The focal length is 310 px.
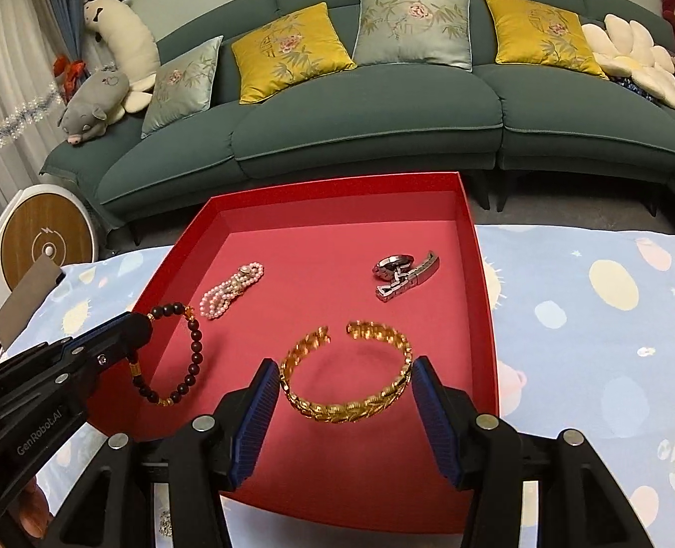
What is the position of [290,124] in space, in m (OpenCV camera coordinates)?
(-0.119, -0.377, 0.703)

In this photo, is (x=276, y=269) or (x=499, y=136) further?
(x=499, y=136)

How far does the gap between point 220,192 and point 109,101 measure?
780 millimetres

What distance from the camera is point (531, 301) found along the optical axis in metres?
0.182

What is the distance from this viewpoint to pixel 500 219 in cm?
79.8

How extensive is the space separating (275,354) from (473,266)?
0.464ft

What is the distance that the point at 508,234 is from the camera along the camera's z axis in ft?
0.753

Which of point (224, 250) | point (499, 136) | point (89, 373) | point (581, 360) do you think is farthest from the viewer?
point (499, 136)

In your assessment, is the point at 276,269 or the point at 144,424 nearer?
the point at 144,424

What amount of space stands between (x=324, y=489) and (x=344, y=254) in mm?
180

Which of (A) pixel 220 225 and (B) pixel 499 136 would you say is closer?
(A) pixel 220 225

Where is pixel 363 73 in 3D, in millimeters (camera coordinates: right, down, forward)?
(76, -620, 799)

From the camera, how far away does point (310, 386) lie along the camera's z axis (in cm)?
18.1

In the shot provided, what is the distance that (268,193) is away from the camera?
27.4 cm

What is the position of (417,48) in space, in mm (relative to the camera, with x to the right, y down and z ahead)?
(258, -743, 786)

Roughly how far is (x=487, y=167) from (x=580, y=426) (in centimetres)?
76.4

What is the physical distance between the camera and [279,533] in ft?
0.386

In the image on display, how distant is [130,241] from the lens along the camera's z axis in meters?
1.247

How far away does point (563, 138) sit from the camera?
0.539 metres

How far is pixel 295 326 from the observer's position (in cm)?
21.6

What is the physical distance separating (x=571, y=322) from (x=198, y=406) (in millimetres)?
262

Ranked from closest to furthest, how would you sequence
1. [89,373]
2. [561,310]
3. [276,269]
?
1. [89,373]
2. [561,310]
3. [276,269]

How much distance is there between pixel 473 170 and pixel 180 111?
3.618 ft
